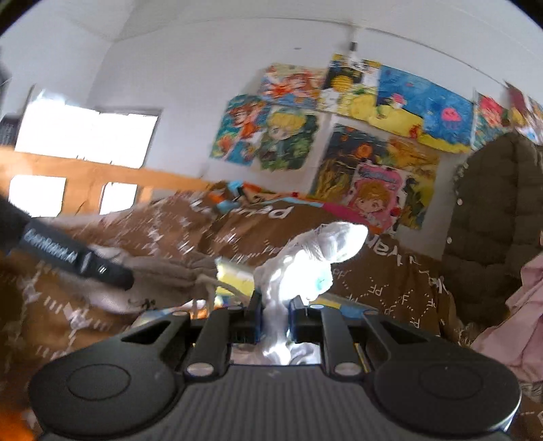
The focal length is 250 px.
Of the surface at (120, 92) and the surface at (373, 95), the one sitting further away is the surface at (120, 92).
The surface at (351, 276) lies at roughly 56.6 centimetres from the camera.
The depth of the surface at (199, 62) is 123.3 centimetres.
The estimated depth of the surface at (274, 244) from the camera is 59.8 centimetres.
In the real scene, the surface at (182, 218) and the surface at (206, 97) are separated by 94.8 centimetres, point to point.
Along the camera's viewing axis, the surface at (206, 97) is 122.8 centimetres out.
The surface at (182, 218) appears at a camera distance of 64.4 centimetres.
